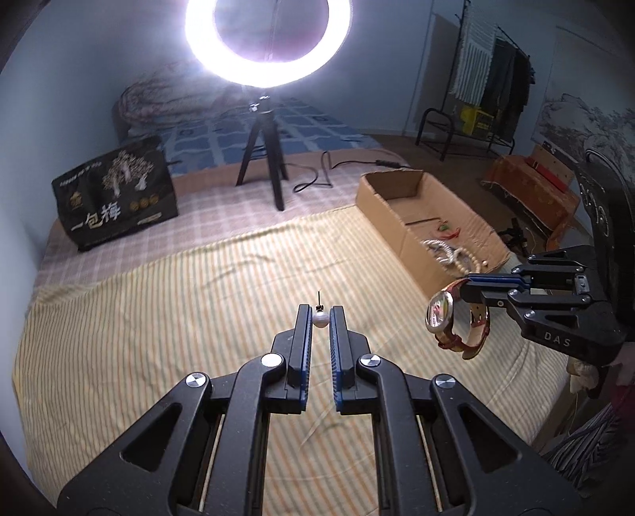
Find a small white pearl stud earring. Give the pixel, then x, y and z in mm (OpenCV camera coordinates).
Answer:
(320, 318), at (1, 34, 120)

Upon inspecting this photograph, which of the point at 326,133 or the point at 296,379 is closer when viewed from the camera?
the point at 296,379

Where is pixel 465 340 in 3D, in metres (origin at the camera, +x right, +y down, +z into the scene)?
(0.196, 0.119, 0.269)

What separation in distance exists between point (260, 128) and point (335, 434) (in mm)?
441

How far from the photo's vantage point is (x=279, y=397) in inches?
2.59

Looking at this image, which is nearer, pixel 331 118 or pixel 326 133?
pixel 326 133

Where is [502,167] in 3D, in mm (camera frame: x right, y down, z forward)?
(1264, -572, 1263)

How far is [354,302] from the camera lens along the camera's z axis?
0.298 metres

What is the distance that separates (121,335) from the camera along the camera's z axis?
0.216m

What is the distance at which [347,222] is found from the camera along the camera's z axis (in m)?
0.414

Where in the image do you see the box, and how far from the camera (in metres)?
[401, 190], 0.472 metres

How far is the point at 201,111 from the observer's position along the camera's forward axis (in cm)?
86.6

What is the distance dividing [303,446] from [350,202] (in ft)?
1.337

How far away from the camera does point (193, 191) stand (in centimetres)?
44.7

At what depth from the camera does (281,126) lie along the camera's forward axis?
840 mm

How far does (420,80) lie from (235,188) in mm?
2116

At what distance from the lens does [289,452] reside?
0.556ft

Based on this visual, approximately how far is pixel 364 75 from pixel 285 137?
4.291 ft

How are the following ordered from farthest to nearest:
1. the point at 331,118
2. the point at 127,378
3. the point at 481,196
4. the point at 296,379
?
the point at 481,196, the point at 331,118, the point at 127,378, the point at 296,379
